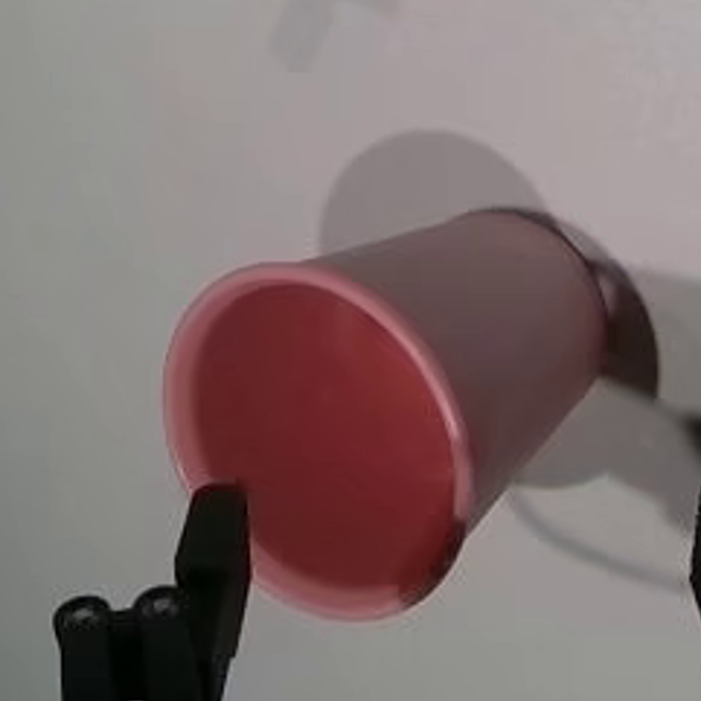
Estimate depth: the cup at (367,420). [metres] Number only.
0.254

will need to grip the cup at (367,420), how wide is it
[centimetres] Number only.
6.1

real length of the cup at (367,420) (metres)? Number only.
0.093

